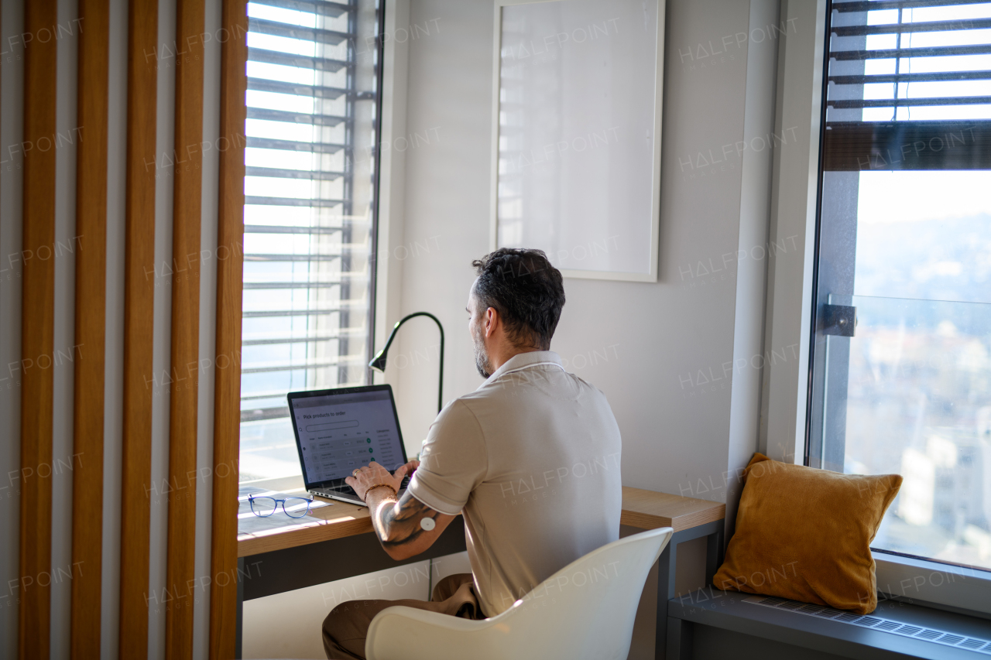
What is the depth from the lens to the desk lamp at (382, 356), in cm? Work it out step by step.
Edges: (370, 361), (441, 408)
True size across the view ≈ 25.9 cm
Apparent size = √((441 - 370)² + (408 - 361)²) = 85 px
Focal length ≈ 860 px
Depth = focal length · true size / apparent size = 860 · 25.9 / 85 = 262.0 cm
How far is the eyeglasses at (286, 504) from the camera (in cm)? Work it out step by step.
Edges: (250, 506), (310, 507)
True size across the view ≈ 16.0 cm
Apparent size = √((310 - 250)² + (507 - 506)²) = 60 px
Depth = focal length · true size / apparent size = 860 · 16.0 / 60 = 229.3 cm
